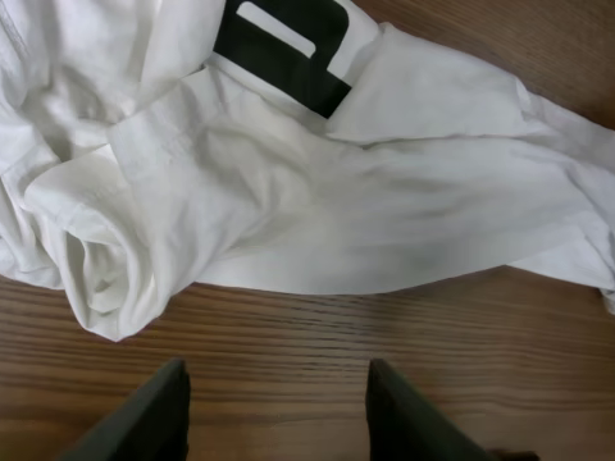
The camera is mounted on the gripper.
- Which of the spot at pixel (123,421) and the spot at pixel (379,86) is at the greater distance from the camera?
= spot at pixel (379,86)
- Which sits closer to the camera, the spot at pixel (255,91) or the spot at pixel (545,314), in this frame?
= spot at pixel (255,91)
- The spot at pixel (525,331) to the spot at pixel (267,117), how far? I need it in millimetres. Number only.
= 355
- Of the spot at pixel (281,132) and the spot at pixel (525,331), which lies nearer to the camera?
= spot at pixel (281,132)
- Need depth of the spot at pixel (267,117) from the camera. I need it in millimetres. Number only.
= 211
